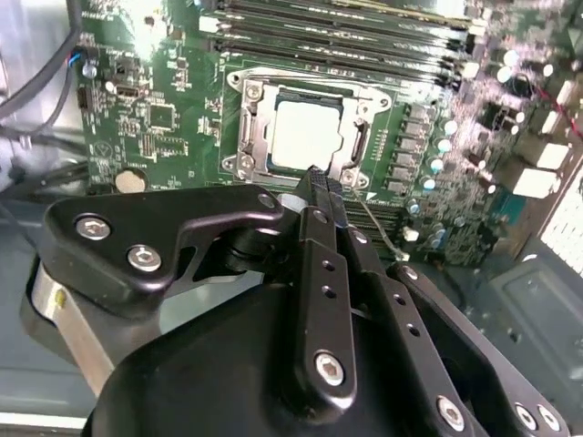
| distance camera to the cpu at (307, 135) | 23.0 cm |
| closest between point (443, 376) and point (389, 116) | Point (443, 376) |
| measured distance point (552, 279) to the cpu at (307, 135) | 17.3 cm |
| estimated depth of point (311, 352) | 6.3 cm |
